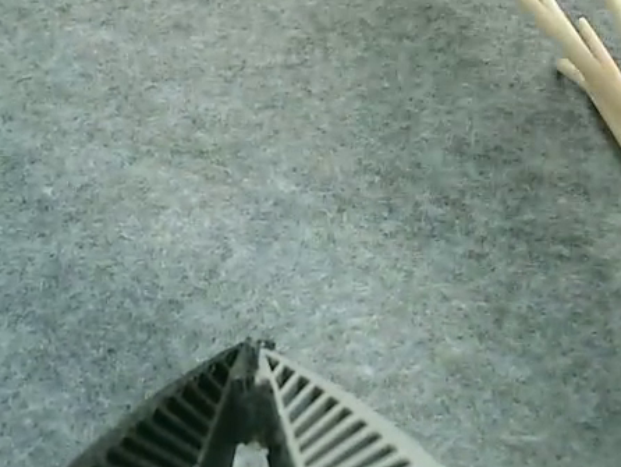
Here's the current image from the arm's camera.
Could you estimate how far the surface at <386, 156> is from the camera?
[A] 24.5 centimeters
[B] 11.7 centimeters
[A] 24.5 centimeters
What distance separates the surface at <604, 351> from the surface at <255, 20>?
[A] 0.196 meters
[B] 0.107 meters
[A] 0.196 meters
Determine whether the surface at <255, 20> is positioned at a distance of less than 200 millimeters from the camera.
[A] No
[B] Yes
[A] No
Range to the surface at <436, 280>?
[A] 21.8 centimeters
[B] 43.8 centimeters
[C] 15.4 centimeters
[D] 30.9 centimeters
[A] 21.8 centimeters
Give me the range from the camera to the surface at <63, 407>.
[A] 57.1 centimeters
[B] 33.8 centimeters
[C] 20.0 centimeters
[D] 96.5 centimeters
[C] 20.0 centimeters
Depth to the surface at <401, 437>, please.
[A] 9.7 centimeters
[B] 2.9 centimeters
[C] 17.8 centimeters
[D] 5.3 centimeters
[A] 9.7 centimeters
